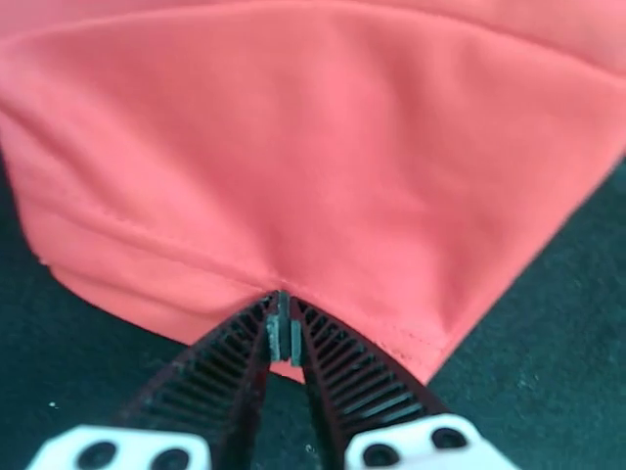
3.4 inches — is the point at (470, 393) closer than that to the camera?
No.
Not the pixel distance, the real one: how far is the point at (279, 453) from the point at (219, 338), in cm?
7.8 centimetres.
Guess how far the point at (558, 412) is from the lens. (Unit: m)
0.153 metres.
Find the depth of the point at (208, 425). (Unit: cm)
8.2 centimetres.
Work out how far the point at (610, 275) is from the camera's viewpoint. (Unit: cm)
13.5 centimetres.
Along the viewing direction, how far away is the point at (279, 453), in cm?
16.1 centimetres.
